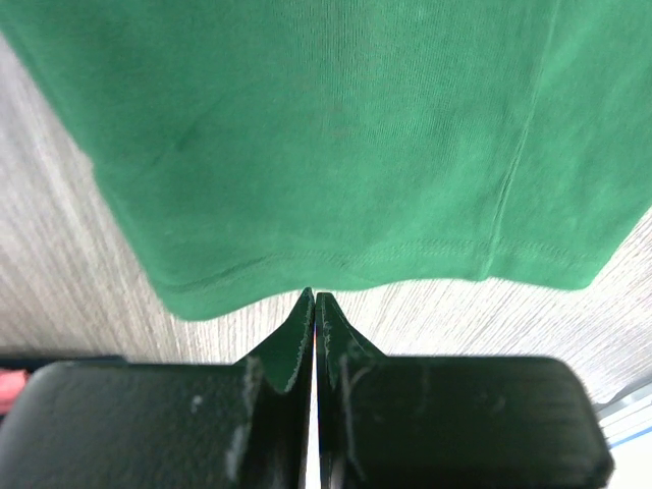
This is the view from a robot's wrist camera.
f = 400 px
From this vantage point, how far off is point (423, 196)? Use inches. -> 6 in
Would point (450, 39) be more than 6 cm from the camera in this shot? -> yes
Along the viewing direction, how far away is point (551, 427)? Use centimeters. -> 3 cm
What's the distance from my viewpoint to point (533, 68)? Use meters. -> 0.12 m
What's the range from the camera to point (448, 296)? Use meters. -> 0.22 m
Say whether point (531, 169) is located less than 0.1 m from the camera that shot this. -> no
